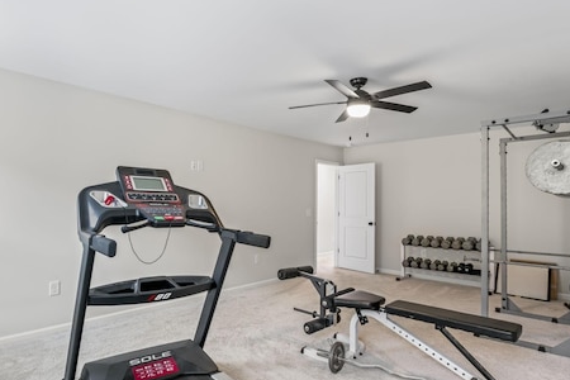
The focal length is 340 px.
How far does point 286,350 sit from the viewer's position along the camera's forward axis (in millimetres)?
2782

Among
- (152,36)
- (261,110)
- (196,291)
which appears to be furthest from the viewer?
(261,110)

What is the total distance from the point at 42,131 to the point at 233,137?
230 centimetres

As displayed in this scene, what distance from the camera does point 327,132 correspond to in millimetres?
5389

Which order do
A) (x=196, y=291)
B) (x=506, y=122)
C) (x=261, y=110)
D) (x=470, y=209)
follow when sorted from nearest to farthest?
(x=196, y=291)
(x=506, y=122)
(x=261, y=110)
(x=470, y=209)

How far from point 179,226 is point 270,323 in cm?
195

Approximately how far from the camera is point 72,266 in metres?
3.12

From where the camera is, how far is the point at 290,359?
2.62 meters

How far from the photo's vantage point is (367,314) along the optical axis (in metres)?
2.55

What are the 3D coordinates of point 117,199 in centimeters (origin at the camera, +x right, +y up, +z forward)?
(-95, -6, 183)

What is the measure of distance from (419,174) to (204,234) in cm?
381

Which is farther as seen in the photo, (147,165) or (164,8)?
(147,165)

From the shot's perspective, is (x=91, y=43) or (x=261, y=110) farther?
(x=261, y=110)

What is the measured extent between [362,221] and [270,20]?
4.64m

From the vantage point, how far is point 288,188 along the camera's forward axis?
18.1 feet

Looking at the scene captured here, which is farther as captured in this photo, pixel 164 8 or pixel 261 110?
pixel 261 110

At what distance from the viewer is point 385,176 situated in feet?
20.8

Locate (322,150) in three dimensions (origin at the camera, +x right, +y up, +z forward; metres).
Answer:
(0.64, 0.69, 6.29)

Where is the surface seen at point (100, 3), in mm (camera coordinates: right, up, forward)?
(-1081, 1080, 1976)

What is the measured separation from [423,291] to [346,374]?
2871 mm

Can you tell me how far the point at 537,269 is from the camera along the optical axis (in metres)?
4.61

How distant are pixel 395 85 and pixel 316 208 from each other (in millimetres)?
2954

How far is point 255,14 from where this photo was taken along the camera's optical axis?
84.4 inches
